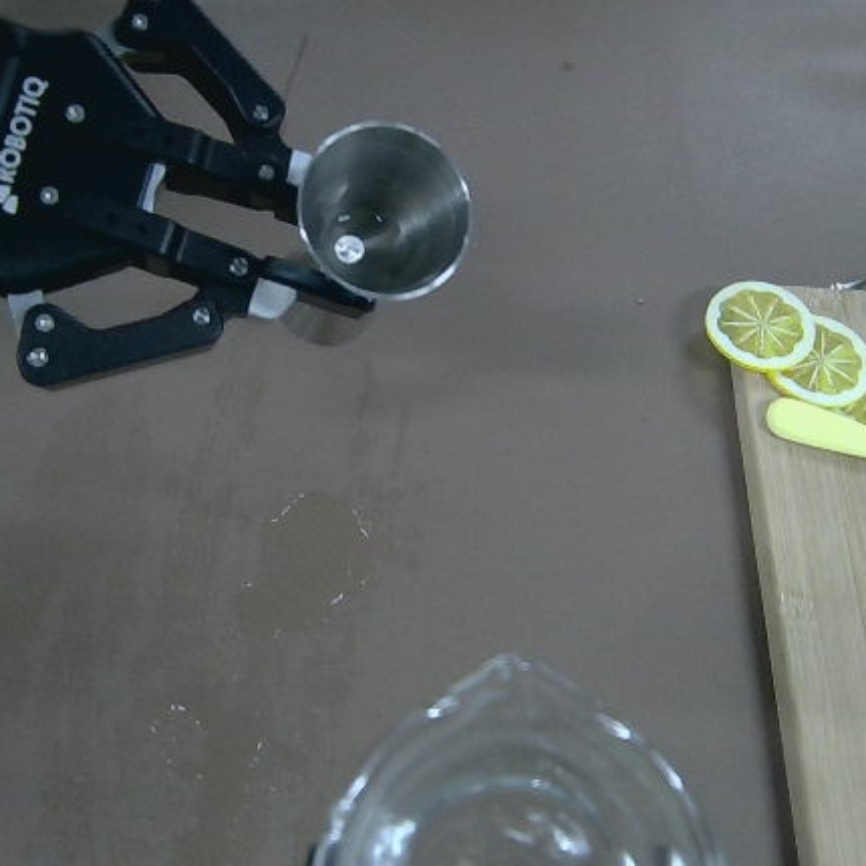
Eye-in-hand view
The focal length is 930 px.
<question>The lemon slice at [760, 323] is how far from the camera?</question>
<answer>Around 515 millimeters.</answer>
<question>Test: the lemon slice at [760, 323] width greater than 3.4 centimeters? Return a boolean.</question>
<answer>True</answer>
